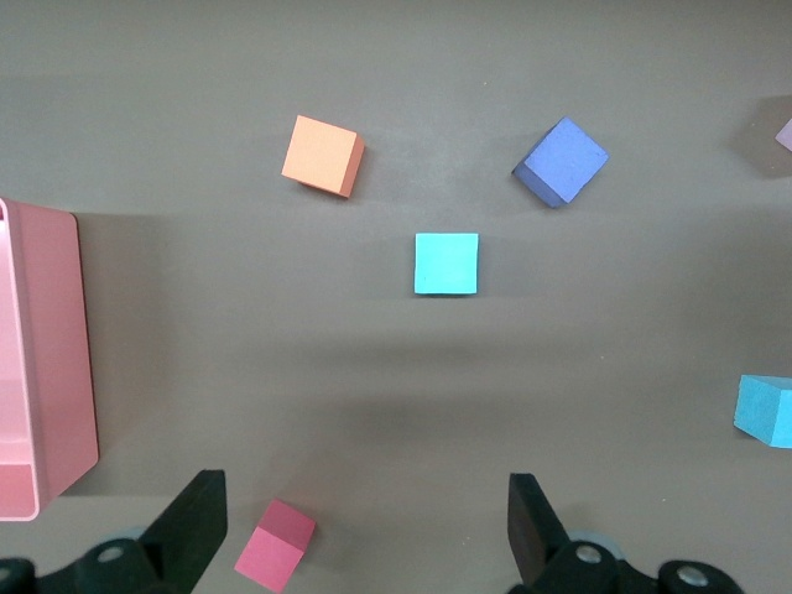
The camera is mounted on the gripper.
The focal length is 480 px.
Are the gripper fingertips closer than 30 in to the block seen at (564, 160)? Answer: yep
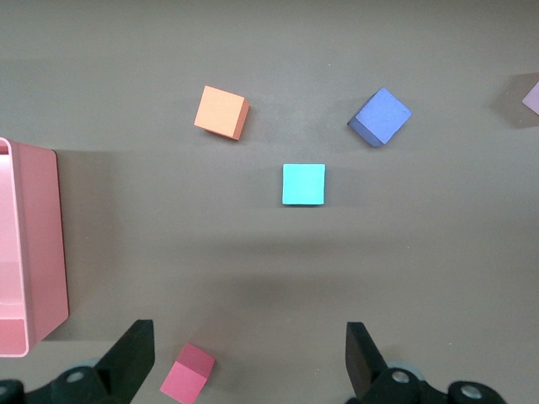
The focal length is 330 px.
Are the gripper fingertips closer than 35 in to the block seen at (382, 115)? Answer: yep
